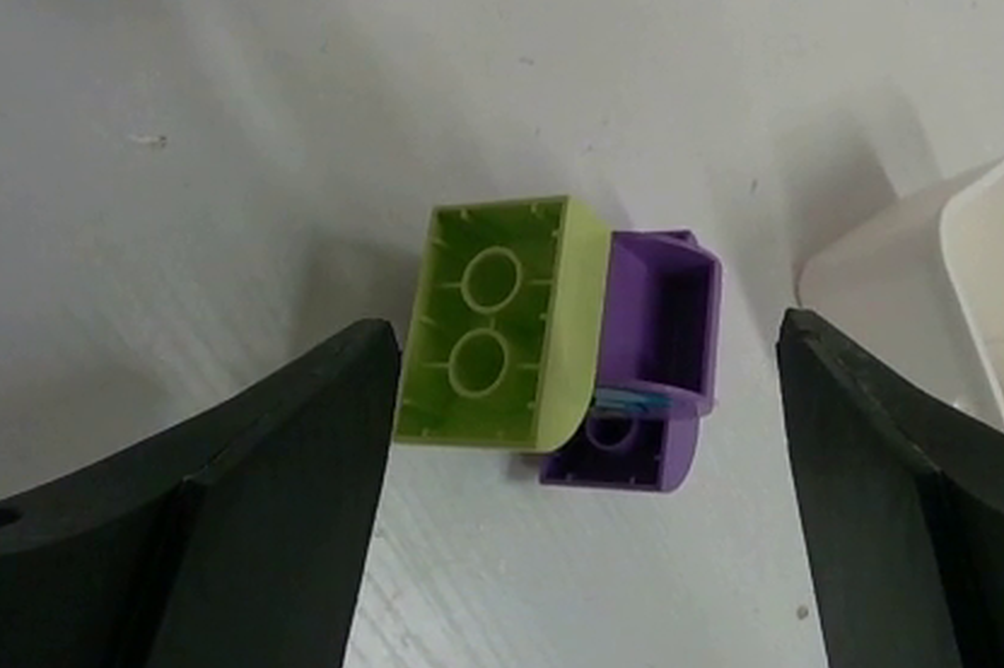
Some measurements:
Would turning the camera left reduce the error in centring the purple block near 667,278?
A. yes
B. no
B
Which horizontal direction in the camera image points from the green brick near 500,360 toward the purple block near 667,278: left or right?
A. left
B. right
B
